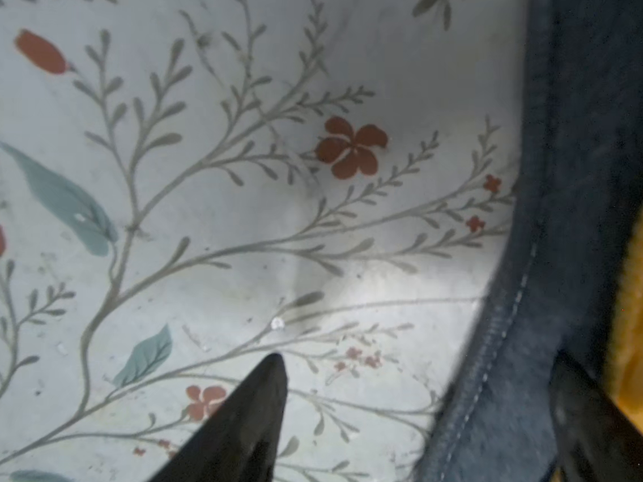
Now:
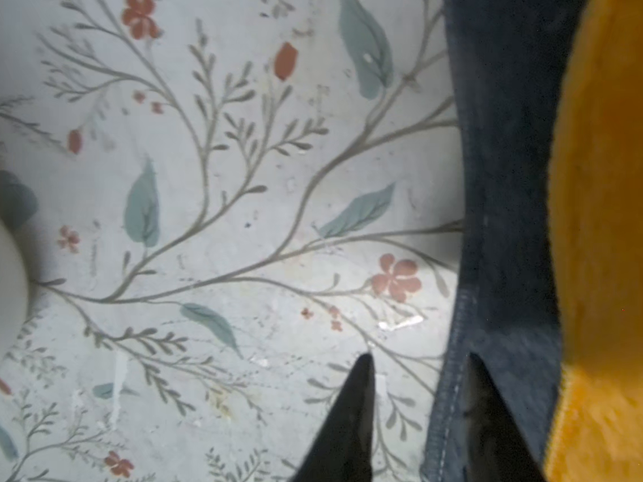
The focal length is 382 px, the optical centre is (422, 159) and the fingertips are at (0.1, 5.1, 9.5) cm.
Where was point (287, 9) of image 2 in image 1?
out of view
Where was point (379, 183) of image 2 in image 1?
[152, 328]
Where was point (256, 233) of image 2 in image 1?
[51, 397]
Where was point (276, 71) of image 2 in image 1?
out of view
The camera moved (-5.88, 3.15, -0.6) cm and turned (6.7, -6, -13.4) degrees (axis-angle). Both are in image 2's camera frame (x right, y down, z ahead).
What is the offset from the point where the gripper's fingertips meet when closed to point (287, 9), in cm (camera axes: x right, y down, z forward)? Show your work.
In image 1: out of view, so can't triangulate
Depth by eye: about 10.5 cm
Right of the camera: about -3.7 cm
Down from the camera: about -3.8 cm
From the fingertips = (right, down, depth) - fingertips = (-3.7, -3.8, 10.5) - (0.1, 5.1, 9.5) = (-3.8, -8.9, 1.0) cm
Would the fingertips close on that exact spot? no
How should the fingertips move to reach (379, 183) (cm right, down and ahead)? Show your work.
In image 1: (152, 328)
Lens distortion: small
Corrected for the turn = (152, 328) rotated by (-6.7, 6, 13.4) degrees = (162, 307)
Disparity in x = 162 - 379 = -217 px
Pixels from centre = 162 - 422 = -260 px
Depth = (focal length * move right - pixels from centre * move ahead) / disparity = (382 * (-5.88) - (-260) * (-0.6)) / (-217) = (-2246.16 - 156) / (-217) = -2402.16 / (-217) = 11.1 cm
Right of the camera = (x - centre x) * depth / focal length = (379 - 422) * 11.1 / 382 = -1.2 cm
Down from the camera = (y - centre y) * depth / focal length = (183 - 159) * 11.1 / 382 = 0.7 cm
From the fingertips = (right, down, depth) - fingertips = (-1.2, 0.7, 11.1) - (0.1, 5.1, 9.5) = (-1.3, -4.4, 1.6) cm
Would the fingertips close on that exact spot? no
